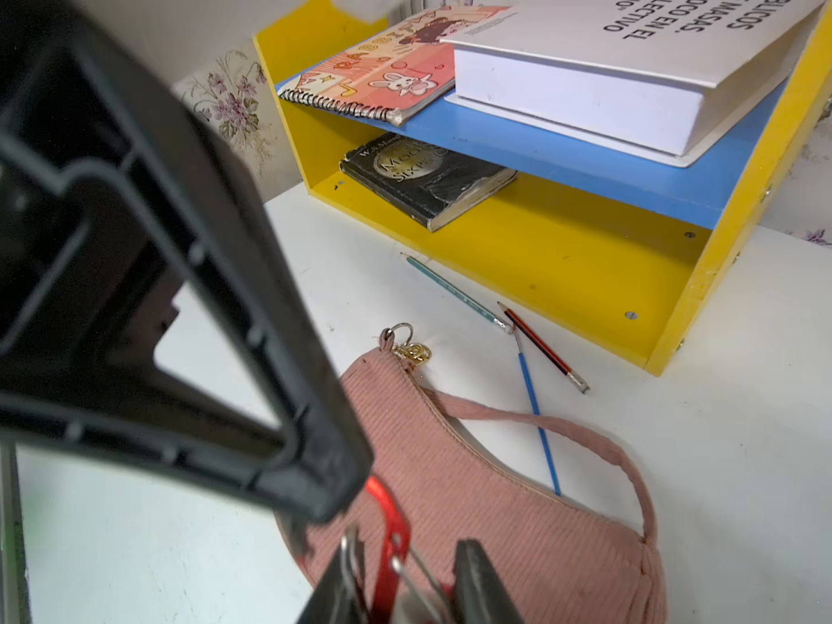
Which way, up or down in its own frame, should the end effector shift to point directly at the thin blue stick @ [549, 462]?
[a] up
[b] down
b
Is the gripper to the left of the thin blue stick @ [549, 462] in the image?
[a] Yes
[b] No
a
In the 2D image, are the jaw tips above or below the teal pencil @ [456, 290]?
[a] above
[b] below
b
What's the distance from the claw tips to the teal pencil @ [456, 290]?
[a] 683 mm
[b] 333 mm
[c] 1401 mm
b
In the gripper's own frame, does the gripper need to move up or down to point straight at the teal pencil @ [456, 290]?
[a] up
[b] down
b
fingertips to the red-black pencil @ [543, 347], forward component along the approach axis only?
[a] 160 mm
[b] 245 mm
b
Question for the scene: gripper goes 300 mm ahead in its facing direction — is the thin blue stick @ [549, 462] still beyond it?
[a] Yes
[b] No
b
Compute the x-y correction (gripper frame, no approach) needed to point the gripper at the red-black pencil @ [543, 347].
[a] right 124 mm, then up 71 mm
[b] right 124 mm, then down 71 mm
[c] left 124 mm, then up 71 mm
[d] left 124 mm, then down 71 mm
b
